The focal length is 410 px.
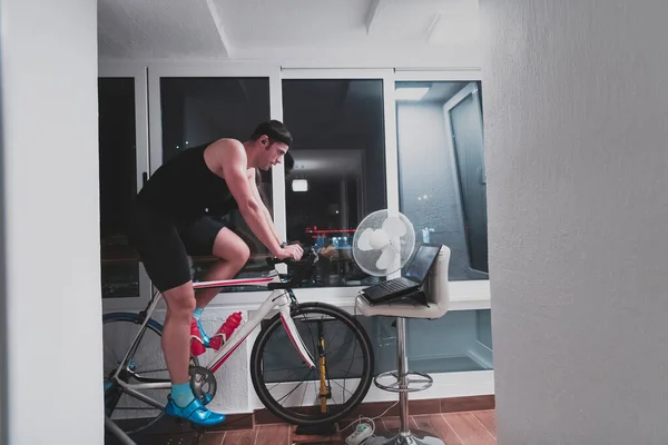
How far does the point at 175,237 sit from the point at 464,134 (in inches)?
73.3

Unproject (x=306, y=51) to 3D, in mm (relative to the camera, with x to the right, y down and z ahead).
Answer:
(-162, -1013, 2441)

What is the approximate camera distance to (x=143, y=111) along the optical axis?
235 cm

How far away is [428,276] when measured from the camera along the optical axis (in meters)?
1.98

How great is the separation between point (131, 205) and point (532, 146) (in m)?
1.73

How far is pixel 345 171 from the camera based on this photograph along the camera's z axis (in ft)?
8.38

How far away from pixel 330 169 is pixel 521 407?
165 cm

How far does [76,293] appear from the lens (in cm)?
135

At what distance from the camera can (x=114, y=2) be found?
69.1 inches

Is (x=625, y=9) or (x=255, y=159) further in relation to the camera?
(x=255, y=159)

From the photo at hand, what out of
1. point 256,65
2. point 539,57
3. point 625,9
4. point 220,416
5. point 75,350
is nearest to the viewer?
point 625,9

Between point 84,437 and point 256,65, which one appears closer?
point 84,437

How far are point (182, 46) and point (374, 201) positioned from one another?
1.38 meters

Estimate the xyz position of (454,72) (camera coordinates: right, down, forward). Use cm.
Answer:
(75, -93, 256)

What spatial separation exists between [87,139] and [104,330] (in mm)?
1253

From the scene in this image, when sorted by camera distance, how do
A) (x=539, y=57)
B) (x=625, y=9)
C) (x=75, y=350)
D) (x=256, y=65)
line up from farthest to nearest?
(x=256, y=65) → (x=75, y=350) → (x=539, y=57) → (x=625, y=9)

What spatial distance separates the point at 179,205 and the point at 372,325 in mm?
1362

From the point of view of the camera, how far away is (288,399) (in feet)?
7.90

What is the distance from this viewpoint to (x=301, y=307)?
2219 millimetres

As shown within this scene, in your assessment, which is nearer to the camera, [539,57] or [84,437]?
[539,57]

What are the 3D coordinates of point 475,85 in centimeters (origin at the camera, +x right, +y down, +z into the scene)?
(91, -88, 263)

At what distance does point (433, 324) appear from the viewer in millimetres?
2645

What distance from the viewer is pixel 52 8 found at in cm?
124
